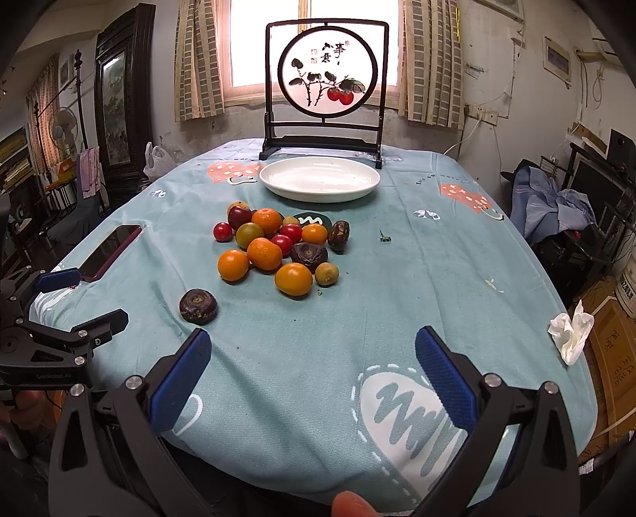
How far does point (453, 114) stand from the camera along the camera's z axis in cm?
87.3

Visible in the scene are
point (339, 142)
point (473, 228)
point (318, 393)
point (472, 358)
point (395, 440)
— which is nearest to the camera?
point (395, 440)

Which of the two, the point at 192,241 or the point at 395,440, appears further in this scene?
the point at 192,241

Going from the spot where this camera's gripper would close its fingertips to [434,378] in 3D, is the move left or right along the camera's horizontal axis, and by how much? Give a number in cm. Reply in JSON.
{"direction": "right", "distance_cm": 5.0}

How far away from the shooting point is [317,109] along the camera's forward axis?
63.0 centimetres

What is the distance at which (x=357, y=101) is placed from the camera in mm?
573

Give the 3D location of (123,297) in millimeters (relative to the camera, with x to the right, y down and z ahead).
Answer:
(-261, 51, 256)

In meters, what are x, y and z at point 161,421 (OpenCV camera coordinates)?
(-0.049, 0.052, 0.054)

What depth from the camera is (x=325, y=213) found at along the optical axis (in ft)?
1.381

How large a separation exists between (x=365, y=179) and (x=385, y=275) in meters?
0.306

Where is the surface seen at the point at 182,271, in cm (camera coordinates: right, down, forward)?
(-18.2, 1.6, 30.1)

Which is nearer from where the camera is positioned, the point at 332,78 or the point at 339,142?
the point at 332,78

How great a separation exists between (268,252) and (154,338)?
0.547 feet

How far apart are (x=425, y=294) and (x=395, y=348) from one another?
0.292ft

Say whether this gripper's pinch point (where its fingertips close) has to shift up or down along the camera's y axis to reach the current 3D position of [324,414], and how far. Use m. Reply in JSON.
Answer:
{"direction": "down", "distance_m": 0.077}

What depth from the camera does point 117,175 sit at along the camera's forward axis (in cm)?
133.6

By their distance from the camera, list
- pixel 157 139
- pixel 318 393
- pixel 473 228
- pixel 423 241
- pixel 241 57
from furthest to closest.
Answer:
pixel 157 139 > pixel 241 57 > pixel 473 228 > pixel 423 241 > pixel 318 393

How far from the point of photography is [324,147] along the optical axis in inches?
27.27

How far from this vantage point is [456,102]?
83.3 cm

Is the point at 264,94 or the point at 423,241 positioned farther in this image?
the point at 264,94

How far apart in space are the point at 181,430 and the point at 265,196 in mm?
425

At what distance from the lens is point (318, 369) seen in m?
0.193

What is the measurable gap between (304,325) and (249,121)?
139.9 centimetres

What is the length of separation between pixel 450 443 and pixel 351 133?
1.354m

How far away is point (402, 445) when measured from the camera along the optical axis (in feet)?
0.431

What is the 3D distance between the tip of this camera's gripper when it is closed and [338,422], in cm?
8.6

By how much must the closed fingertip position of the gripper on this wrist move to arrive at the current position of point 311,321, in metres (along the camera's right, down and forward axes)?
(-0.005, 0.026, 0.112)
